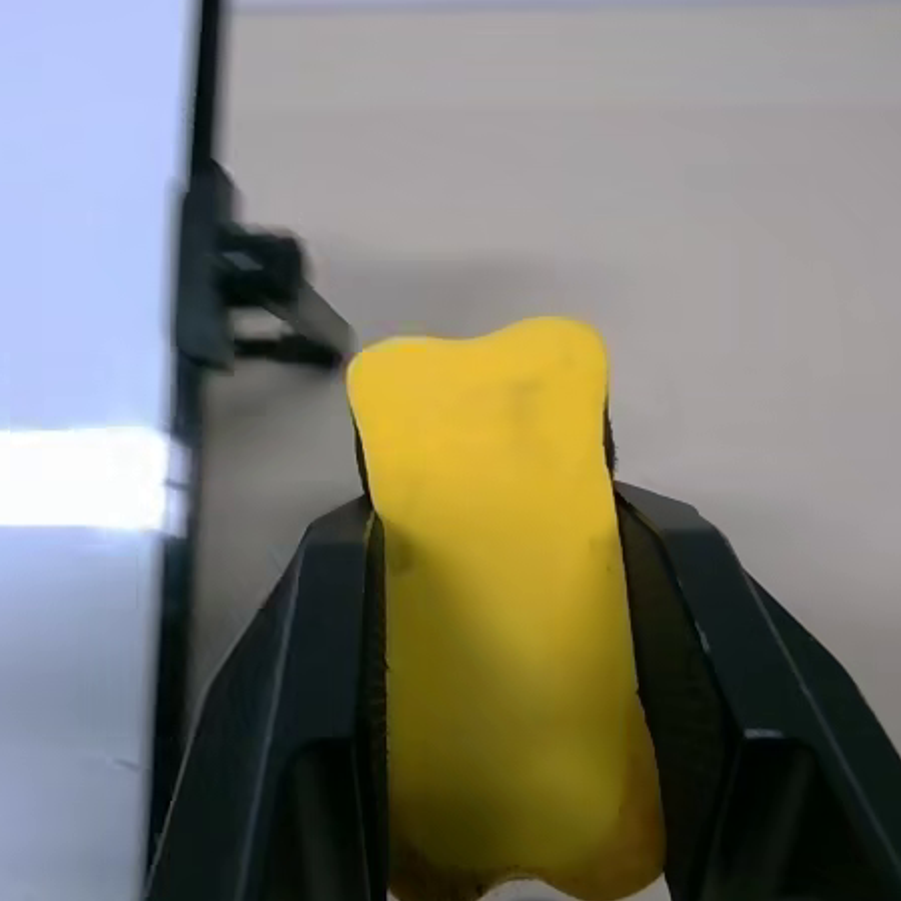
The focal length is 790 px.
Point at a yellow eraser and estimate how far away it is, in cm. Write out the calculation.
Pixel: (503, 587)
Edges: (480, 338), (529, 878)
Apparent size = √((529 − 480)² + (878 − 338)²) = 542 px
True size ≈ 6.4 cm
Depth = focal length × true size / apparent size = 790 × 6.4 / 542 = 9.3 cm
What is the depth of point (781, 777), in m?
0.06
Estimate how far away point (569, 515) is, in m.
0.09
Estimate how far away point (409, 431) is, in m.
0.10
